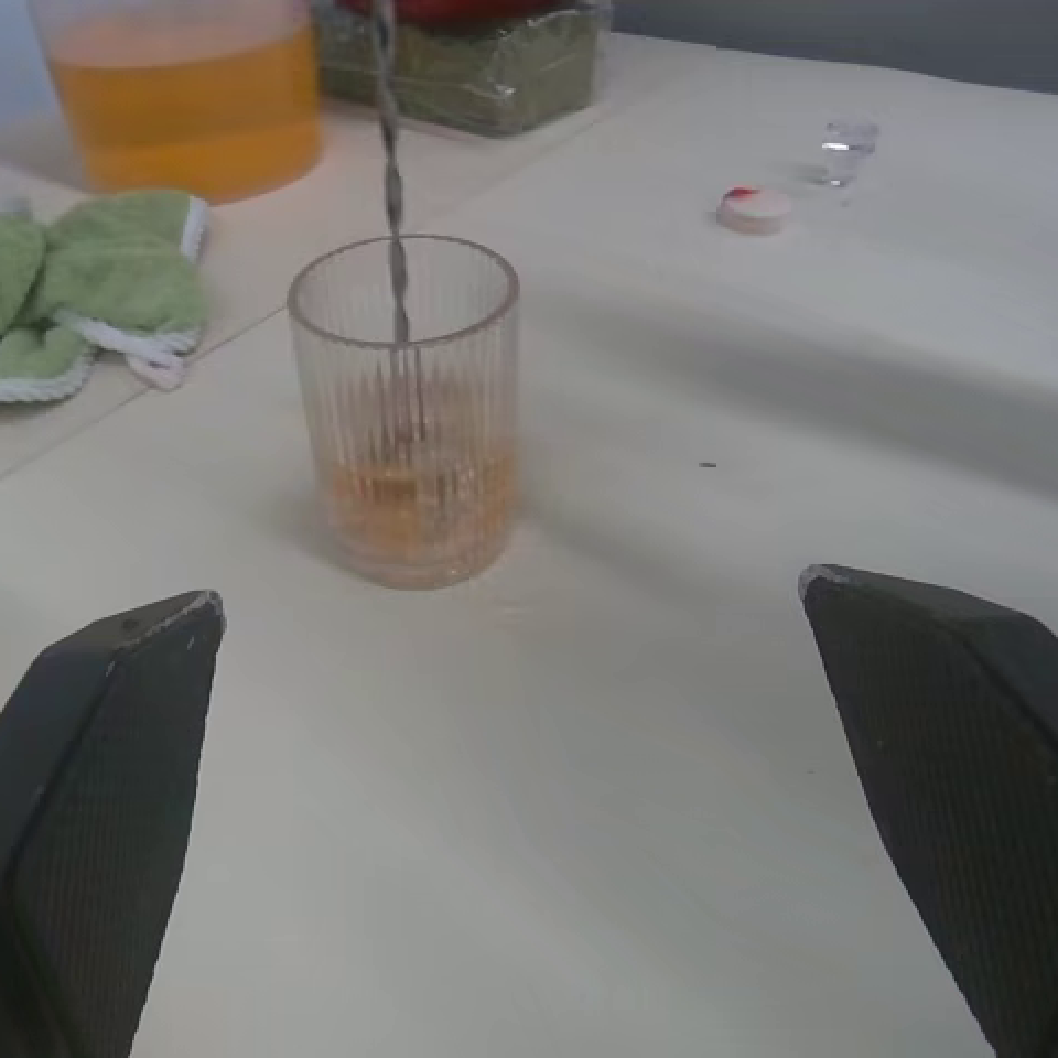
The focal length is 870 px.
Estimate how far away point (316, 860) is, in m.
0.224
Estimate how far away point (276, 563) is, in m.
0.305
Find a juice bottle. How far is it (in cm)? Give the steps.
Position in the image: (236, 126)
Opposite edges: (62, 101), (316, 101)
Apparent size = 316 - 62 = 254 px
Physical size ≈ 14.6 cm
Distance from the camera = focal length * physical size / apparent size = 870 * 14.6 / 254 = 50.0 cm
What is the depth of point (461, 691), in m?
0.261
